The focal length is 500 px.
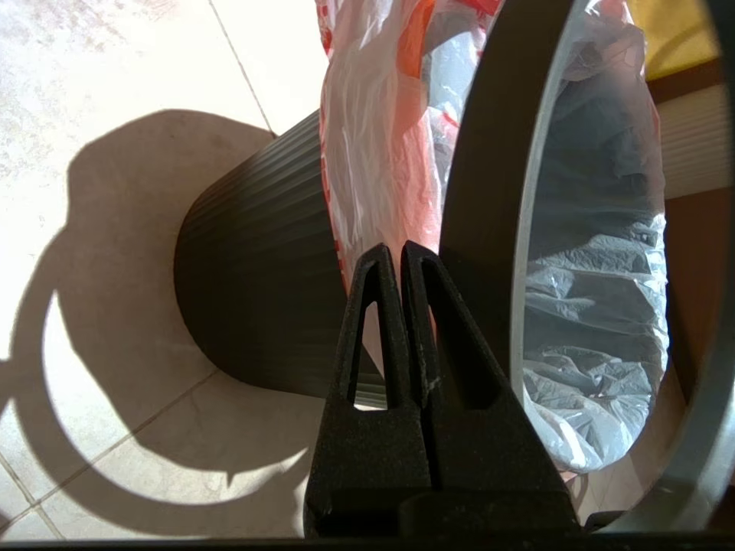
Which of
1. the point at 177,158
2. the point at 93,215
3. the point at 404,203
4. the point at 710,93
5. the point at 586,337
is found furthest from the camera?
the point at 710,93

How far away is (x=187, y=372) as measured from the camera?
0.378 metres

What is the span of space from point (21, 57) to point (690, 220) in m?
1.124

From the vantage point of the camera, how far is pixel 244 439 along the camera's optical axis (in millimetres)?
402

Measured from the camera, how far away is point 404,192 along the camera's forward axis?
0.506ft

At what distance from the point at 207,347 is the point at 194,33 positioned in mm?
269

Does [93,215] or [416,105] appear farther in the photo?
[93,215]

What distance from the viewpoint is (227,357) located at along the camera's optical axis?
1.216 feet

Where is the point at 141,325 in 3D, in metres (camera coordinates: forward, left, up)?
(0.358, 0.166, -0.037)

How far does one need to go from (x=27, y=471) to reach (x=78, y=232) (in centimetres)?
15.7

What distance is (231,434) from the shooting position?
394 mm

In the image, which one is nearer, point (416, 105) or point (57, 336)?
point (416, 105)

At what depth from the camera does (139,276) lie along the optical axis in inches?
14.26

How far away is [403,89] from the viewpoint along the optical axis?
15.6cm

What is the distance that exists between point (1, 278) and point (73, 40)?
18.0 centimetres

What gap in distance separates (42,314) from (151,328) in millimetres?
72

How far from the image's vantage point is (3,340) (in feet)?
0.976

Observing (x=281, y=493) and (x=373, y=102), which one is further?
(x=281, y=493)

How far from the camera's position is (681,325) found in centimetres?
112.4

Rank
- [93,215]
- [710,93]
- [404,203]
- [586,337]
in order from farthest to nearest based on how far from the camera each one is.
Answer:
1. [710,93]
2. [93,215]
3. [586,337]
4. [404,203]

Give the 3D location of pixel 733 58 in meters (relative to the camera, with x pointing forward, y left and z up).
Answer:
(0.250, -0.181, 0.107)

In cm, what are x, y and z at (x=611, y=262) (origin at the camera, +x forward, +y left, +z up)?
(32.1, -15.6, 0.8)

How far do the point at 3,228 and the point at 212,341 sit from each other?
15.2 cm
